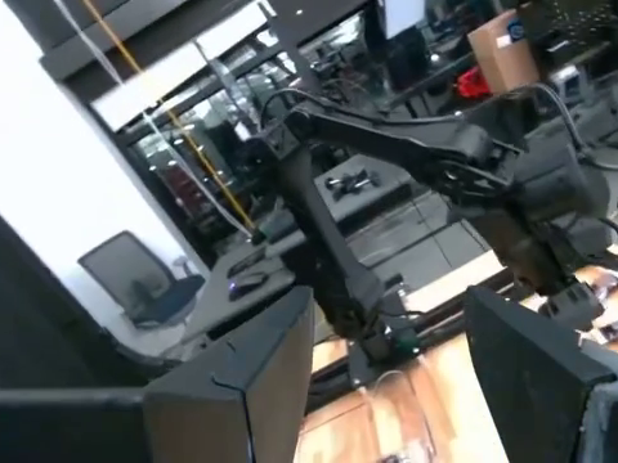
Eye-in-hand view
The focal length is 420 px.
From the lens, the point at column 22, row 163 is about 334 centimetres away.
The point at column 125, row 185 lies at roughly 366 centimetres from the camera.
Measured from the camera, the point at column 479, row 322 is 9 centimetres away.
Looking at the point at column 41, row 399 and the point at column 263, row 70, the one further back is the point at column 263, row 70.
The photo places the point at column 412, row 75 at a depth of 336 centimetres.
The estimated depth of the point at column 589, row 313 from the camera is 37 centimetres.
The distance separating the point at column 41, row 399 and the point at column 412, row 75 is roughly 368 centimetres.
